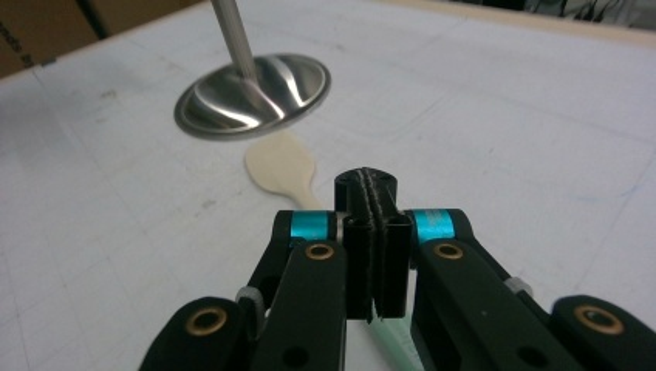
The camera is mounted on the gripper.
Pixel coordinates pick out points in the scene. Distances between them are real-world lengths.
[request] Estimate the distance that separates pixel (226, 228) and pixel (560, 135).
[reply] roughly 21.8cm
[request] How much farther than pixel (226, 228) is pixel (546, 102) from the camera?
[reply] roughly 4.0cm
[request] Find the distance between pixel (590, 186) and the camera.
[reply] roughly 18.3cm
[request] From the camera's point of view, how much farther is pixel (30, 71) than pixel (560, 135)?
[reply] roughly 23.1cm
[request] How far is pixel (102, 17) from me, looking through this camera?
[reply] roughly 152.8cm
